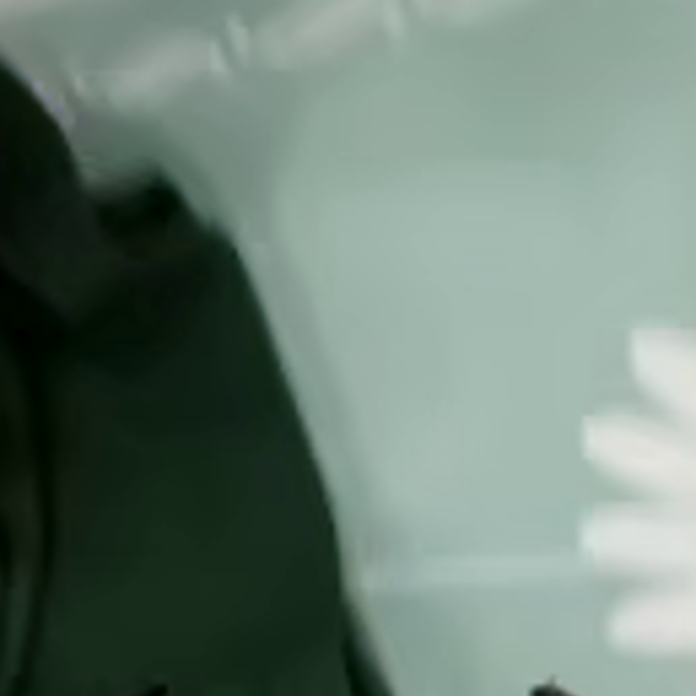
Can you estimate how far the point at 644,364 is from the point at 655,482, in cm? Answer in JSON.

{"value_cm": 2.3}

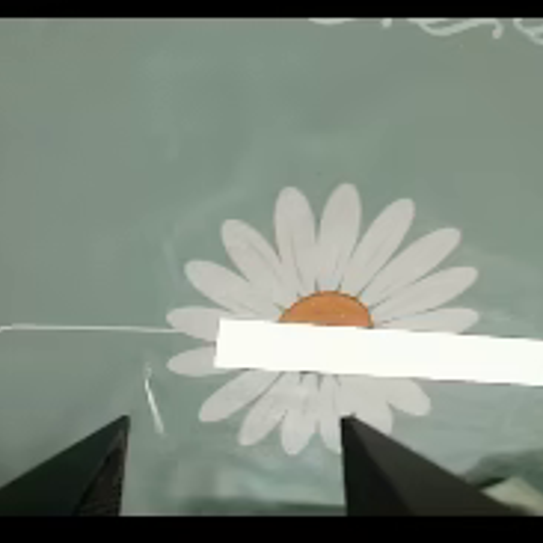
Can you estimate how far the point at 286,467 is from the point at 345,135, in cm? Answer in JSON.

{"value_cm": 15.6}

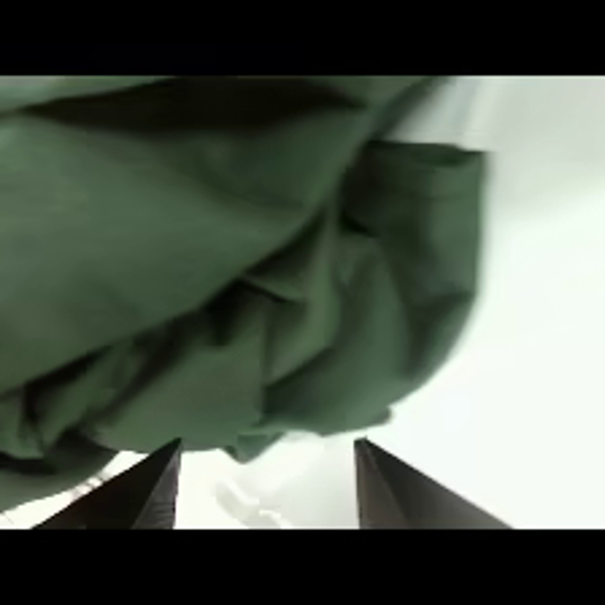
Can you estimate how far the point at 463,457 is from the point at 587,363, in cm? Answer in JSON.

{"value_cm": 6.0}

